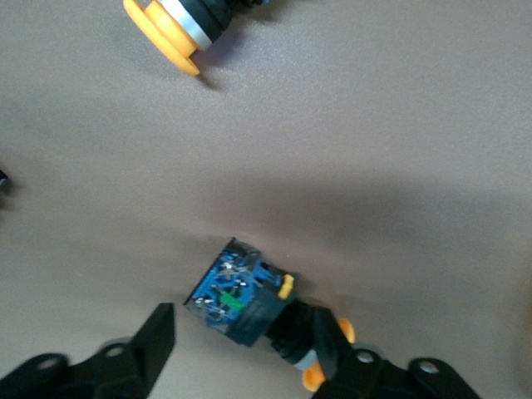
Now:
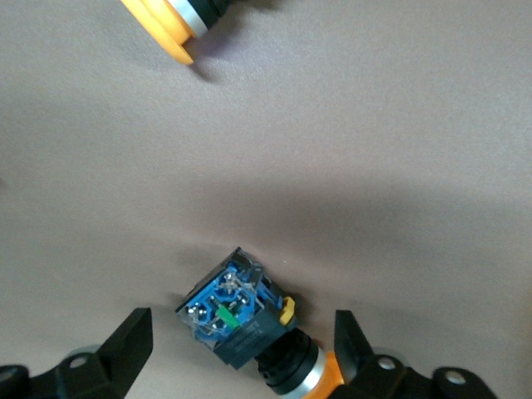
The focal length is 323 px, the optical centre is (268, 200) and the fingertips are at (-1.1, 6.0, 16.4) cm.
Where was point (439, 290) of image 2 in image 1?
[433, 280]
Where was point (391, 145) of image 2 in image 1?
[385, 145]
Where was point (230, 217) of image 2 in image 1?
[236, 213]
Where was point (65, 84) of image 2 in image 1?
[81, 94]
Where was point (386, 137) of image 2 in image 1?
[381, 138]
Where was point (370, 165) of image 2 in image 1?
[366, 164]
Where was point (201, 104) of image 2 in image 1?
[207, 110]
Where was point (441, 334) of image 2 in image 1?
[436, 322]
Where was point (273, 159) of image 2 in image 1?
[275, 160]
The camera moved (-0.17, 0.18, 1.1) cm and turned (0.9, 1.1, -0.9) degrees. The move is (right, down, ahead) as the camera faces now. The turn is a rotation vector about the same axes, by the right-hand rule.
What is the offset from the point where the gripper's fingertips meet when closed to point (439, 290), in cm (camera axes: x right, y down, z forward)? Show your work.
Same point in image 1: (433, 280)
Lens distortion: small
With the camera's turn undone = (433, 280) rotated by (-0.9, -1.1, 0.9) degrees = (425, 287)
Disparity in x = 425 - 439 = -14 px
Pixels from centre = 425 - 268 = 157 px
Depth = (focal length * move right - pixels from centre * move ahead) / disparity = (323 * (-0.17) - 157 * 1.1) / (-14) = (-54.91 - 172.7) / (-14) = -227.61 / (-14) = 16.3 cm
Right of the camera = (x - centre x) * depth / focal length = (439 - 268) * 16.3 / 323 = 8.6 cm
Down from the camera = (y - centre y) * depth / focal length = (290 - 200) * 16.3 / 323 = 4.5 cm
Offset = (right, down, depth) - fingertips = (8.6, 4.5, 16.3) - (-1.1, 6.0, 16.4) = (9.7, -1.5, -0.1) cm
Between the fingers? no
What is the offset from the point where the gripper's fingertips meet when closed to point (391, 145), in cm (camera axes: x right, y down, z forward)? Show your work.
Same point in image 1: (385, 145)
Lens distortion: small
With the camera's turn undone = (385, 145) rotated by (-0.9, -1.1, 0.9) degrees = (379, 152)
Disparity in x = 379 - 391 = -12 px
Pixels from centre = 379 - 268 = 111 px
Depth = (focal length * move right - pixels from centre * move ahead) / disparity = (323 * (-0.17) - 111 * 1.1) / (-12) = (-54.91 - 122.1) / (-12) = -177.01 / (-12) = 14.8 cm
Right of the camera = (x - centre x) * depth / focal length = (391 - 268) * 14.8 / 323 = 5.6 cm
Down from the camera = (y - centre y) * depth / focal length = (145 - 200) * 14.8 / 323 = -2.5 cm
Offset = (right, down, depth) - fingertips = (5.6, -2.5, 14.8) - (-1.1, 6.0, 16.4) = (6.7, -8.5, -1.6) cm
Between the fingers? no
